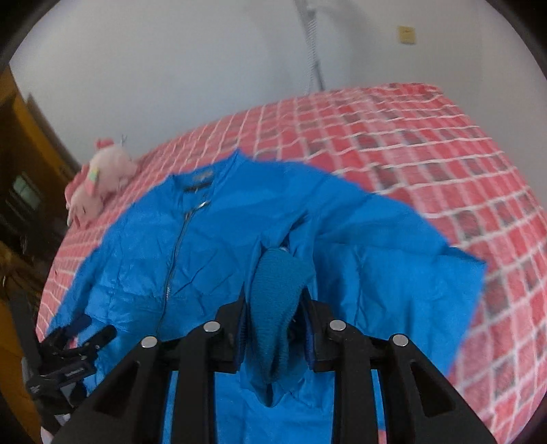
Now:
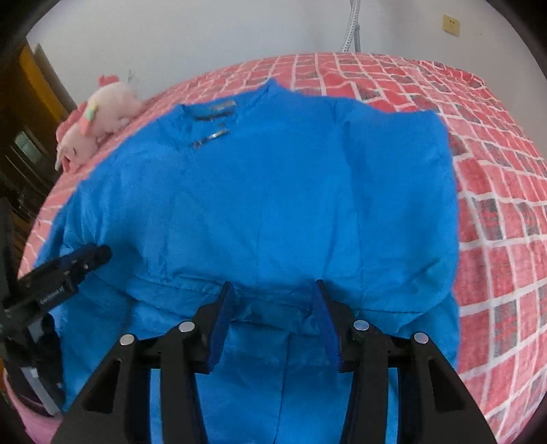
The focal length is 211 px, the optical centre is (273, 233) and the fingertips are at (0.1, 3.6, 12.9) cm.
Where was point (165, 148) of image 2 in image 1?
[164, 216]
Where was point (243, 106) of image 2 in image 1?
[218, 177]
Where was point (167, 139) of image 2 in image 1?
[164, 208]
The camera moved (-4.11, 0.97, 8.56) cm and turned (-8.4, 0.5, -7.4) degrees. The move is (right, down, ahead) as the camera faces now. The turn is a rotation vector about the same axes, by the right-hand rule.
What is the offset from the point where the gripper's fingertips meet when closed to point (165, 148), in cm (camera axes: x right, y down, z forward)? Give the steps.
Match in image 1: (164, 216)
Lens distortion: too large to triangulate
Depth ≈ 22.7 cm
Right of the camera ≈ -13.8 cm
Down from the camera ≈ -10.8 cm
Offset = (right, down, depth) - fingertips = (-13.8, -10.8, 22.7) - (0.1, 3.6, 12.9) = (-13.9, -14.4, 9.8) cm
Between the fingers? no
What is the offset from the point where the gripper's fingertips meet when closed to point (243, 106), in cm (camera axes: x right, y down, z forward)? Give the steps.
Match in image 1: (218, 177)
Lens distortion: too large to triangulate
Depth ≈ 23.3 cm
Right of the camera ≈ -3.9 cm
Down from the camera ≈ -16.3 cm
Offset = (right, down, depth) - fingertips = (-3.9, -16.3, 23.3) - (0.1, 3.6, 12.9) = (-4.0, -19.9, 10.4) cm
Between the fingers? no
